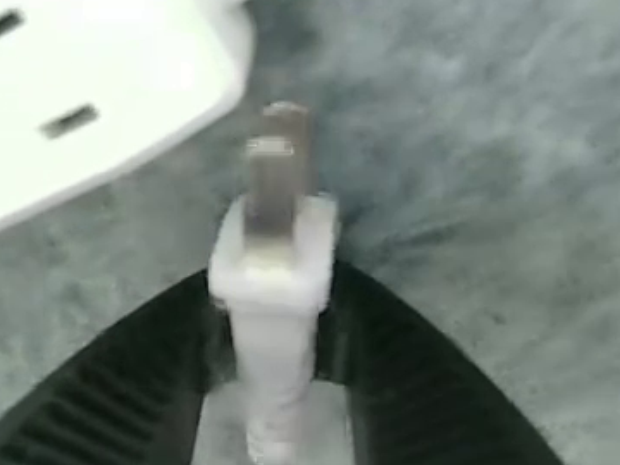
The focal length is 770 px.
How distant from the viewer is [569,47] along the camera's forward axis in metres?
0.09

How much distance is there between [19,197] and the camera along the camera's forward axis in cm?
8.6

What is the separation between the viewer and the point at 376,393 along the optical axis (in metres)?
0.10

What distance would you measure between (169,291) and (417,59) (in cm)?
5.1

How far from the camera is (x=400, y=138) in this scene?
10.1 cm

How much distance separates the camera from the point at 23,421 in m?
0.09

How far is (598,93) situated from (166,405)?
66 millimetres

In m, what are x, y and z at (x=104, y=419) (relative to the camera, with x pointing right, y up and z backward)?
(-0.025, -0.022, -0.096)

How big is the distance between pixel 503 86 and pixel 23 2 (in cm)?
5.6

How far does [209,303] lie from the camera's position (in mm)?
114

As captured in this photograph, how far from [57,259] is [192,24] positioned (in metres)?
0.06

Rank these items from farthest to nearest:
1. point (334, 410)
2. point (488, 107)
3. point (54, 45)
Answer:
point (334, 410) → point (488, 107) → point (54, 45)

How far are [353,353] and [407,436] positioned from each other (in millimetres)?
16

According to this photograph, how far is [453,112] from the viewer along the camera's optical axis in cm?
9.8

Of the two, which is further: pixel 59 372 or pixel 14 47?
pixel 59 372

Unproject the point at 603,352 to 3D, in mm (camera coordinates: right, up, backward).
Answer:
(45, -18, -121)

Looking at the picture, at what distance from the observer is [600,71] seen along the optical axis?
0.09 m

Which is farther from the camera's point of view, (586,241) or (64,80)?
(586,241)

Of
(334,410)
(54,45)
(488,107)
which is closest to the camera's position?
(54,45)

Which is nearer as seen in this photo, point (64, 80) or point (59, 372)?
point (64, 80)

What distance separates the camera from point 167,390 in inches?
3.97

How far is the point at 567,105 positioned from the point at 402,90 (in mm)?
21

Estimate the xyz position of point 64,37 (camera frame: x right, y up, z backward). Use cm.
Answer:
(-2.4, 1.9, -7.5)
